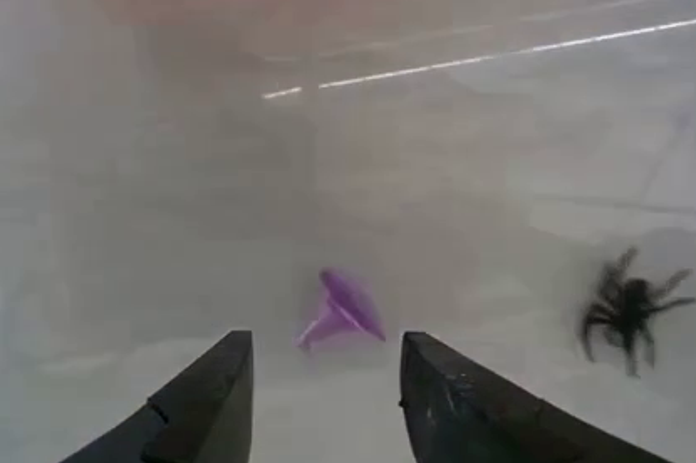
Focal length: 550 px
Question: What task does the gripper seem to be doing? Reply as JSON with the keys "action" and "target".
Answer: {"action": "reaching to pick up", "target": "small purple object"}

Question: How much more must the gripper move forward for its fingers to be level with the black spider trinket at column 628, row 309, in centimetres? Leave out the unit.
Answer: 4.4

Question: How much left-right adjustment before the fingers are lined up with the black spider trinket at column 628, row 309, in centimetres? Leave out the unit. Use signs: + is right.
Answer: 8.5

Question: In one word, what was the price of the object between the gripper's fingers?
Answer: Unknown

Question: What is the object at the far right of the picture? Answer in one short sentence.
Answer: It is a black spider figure, probably a toy.

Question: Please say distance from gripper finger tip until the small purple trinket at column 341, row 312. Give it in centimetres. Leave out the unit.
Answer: 4.0

